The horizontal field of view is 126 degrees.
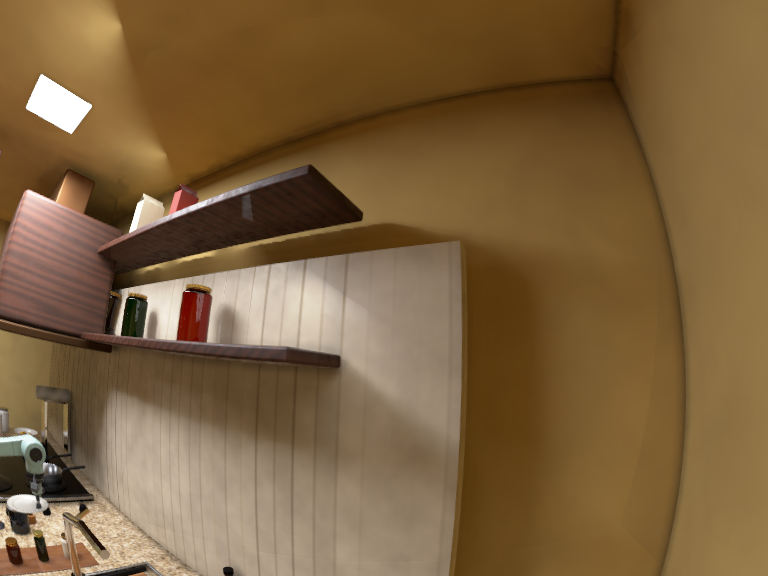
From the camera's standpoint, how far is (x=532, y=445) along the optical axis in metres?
0.84

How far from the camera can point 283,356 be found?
78.1 centimetres

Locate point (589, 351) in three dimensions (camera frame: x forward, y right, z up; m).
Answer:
(0.840, 0.569, -0.176)

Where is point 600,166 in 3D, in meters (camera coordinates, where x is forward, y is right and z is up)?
(0.939, 0.706, 0.396)

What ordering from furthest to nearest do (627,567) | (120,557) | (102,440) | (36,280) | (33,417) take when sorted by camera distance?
(33,417), (102,440), (36,280), (120,557), (627,567)

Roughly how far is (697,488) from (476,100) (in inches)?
57.76

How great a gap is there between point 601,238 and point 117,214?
3.18 meters

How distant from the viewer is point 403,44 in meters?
1.00

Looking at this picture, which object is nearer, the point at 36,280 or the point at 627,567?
the point at 627,567

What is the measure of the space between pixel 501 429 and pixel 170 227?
1.41 metres

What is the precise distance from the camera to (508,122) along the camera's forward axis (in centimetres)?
111.2

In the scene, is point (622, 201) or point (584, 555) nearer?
point (584, 555)

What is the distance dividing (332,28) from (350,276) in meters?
0.84

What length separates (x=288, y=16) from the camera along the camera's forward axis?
0.87 meters

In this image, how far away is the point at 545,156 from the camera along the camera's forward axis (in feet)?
3.37

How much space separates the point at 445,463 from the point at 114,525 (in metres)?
1.83

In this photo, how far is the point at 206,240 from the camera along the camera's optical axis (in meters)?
1.38

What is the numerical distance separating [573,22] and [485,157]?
0.60m

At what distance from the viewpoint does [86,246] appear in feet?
4.83

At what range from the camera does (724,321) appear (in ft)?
1.65

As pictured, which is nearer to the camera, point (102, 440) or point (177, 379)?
point (177, 379)

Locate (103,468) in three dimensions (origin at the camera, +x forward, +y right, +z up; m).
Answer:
(1.477, -1.760, -1.133)

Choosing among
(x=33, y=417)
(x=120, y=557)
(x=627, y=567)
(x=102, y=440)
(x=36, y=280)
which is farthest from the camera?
(x=33, y=417)
